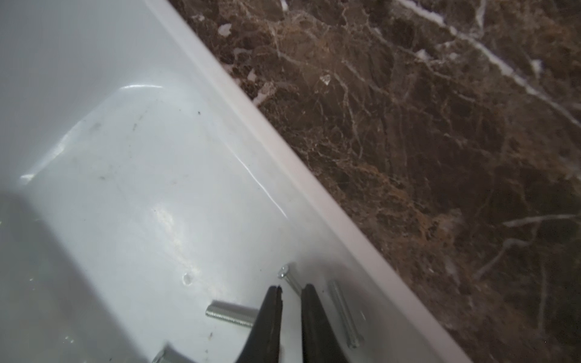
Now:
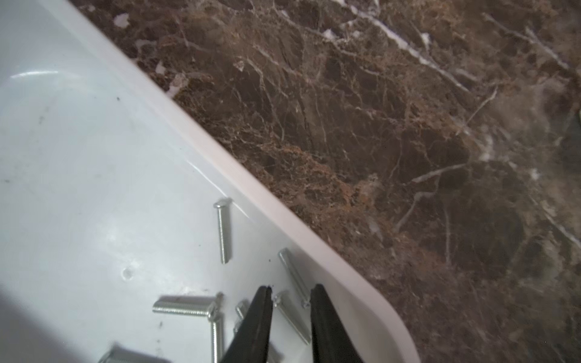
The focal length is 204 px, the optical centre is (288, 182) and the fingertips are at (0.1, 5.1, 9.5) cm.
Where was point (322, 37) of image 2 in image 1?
[414, 57]
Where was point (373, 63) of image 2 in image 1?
[469, 89]
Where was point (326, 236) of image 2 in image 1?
[394, 267]
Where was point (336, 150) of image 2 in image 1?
[416, 176]
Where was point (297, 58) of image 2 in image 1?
[385, 76]
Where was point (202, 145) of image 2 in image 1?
[281, 153]
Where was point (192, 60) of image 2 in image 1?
[282, 70]
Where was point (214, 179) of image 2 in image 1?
[278, 198]
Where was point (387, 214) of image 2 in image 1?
[468, 257]
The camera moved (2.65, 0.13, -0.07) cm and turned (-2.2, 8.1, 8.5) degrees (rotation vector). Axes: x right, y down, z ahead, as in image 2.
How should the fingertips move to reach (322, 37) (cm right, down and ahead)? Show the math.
In image 1: (414, 57)
Lens distortion: small
Without the rotation = (414, 57) rotated by (2.2, -8.1, -8.5) degrees = (361, 40)
Parallax in x = 361 - 322 = 39 px
Pixels from centre = 361 - 288 = 73 px
Depth = (focal length * move right - pixels from centre * move ahead) / parallax = (204 * 2.65 - 73 * (-0.07)) / 39 = (540.6 - (-5.11)) / 39 = 545.71 / 39 = 14.0 cm
Right of the camera ~ 2.4 cm
Down from the camera ~ -9.3 cm
From the fingertips = (right, down, depth) - fingertips = (2.4, -9.3, 14.0) - (0.1, 5.1, 9.5) = (2.3, -14.4, 4.5) cm
If I closed now, would that point be between the fingertips? no
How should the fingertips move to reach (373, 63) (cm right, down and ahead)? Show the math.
In image 1: (469, 89)
Lens distortion: small
Without the rotation = (469, 89) rotated by (2.2, -8.1, -8.5) degrees = (412, 68)
Parallax in x = 412 - 373 = 39 px
Pixels from centre = 412 - 288 = 124 px
Depth = (focal length * move right - pixels from centre * move ahead) / parallax = (204 * 2.65 - 124 * (-0.07)) / 39 = (540.6 - (-8.68)) / 39 = 549.28 / 39 = 14.1 cm
Right of the camera ~ 5.9 cm
Down from the camera ~ -7.6 cm
From the fingertips = (right, down, depth) - fingertips = (5.9, -7.6, 14.1) - (0.1, 5.1, 9.5) = (5.8, -12.7, 4.6) cm
If I closed now, would that point be between the fingertips? no
